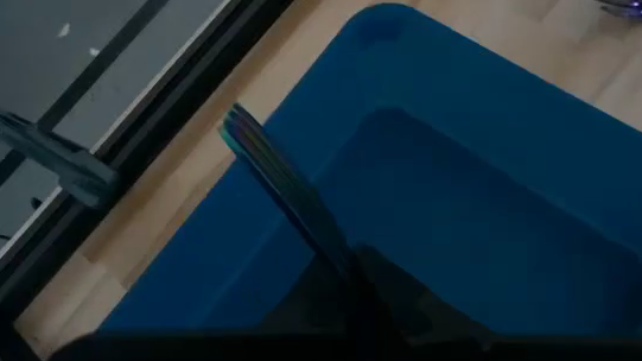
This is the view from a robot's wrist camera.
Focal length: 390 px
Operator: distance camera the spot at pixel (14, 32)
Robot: 143.2 cm.
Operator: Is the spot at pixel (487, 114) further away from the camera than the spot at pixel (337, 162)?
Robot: No.
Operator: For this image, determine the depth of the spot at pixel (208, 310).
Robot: 20.1 cm.
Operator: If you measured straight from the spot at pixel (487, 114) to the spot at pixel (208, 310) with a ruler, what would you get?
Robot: 17.0 cm.
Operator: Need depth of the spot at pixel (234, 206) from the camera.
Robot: 16.3 cm.
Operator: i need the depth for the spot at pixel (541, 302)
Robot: 17.9 cm.
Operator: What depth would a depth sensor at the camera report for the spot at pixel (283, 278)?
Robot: 20.0 cm.
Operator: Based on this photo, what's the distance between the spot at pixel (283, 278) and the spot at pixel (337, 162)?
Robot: 6.9 cm.
